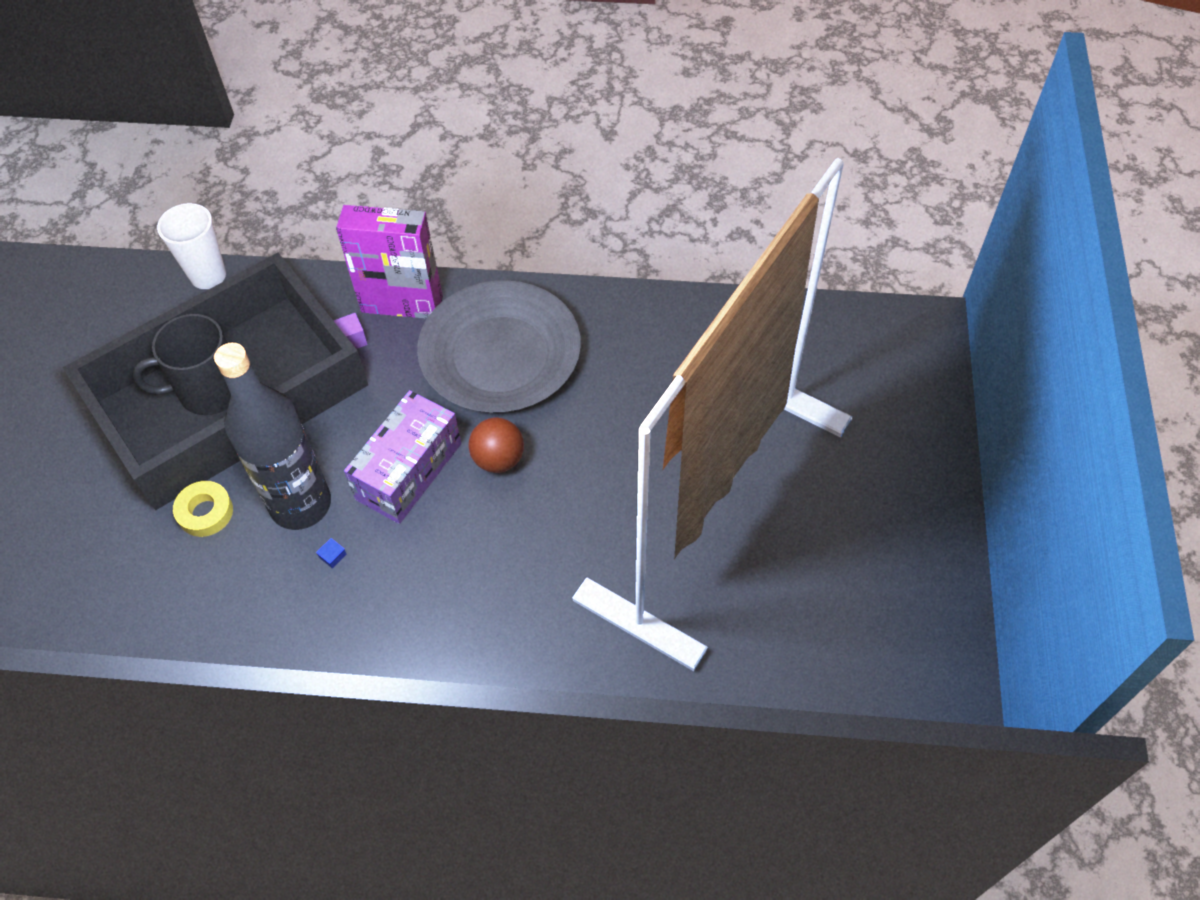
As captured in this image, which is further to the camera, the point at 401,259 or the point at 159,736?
the point at 401,259

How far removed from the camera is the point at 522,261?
2.74m

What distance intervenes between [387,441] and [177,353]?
319mm

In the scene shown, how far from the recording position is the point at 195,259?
5.107 ft

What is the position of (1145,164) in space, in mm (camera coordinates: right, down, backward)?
(1308, -685, -2862)

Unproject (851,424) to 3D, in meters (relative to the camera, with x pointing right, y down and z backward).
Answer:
(0.313, -0.032, -1.487)

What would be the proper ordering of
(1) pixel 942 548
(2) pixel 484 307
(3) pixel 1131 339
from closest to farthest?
1. (3) pixel 1131 339
2. (1) pixel 942 548
3. (2) pixel 484 307

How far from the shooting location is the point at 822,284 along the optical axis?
8.813 ft

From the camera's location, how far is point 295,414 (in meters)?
1.29

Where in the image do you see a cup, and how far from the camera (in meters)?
(193, 244), 1.531 meters

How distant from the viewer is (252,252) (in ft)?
9.06

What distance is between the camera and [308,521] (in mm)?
1414

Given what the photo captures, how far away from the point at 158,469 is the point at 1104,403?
1.02 metres

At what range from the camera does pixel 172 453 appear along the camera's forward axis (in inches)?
54.84

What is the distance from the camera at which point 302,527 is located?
4.657ft

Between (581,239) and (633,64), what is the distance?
1.982 feet

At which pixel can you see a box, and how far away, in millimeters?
(390, 260), 1490 millimeters

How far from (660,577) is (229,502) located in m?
0.52

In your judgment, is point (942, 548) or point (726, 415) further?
point (942, 548)
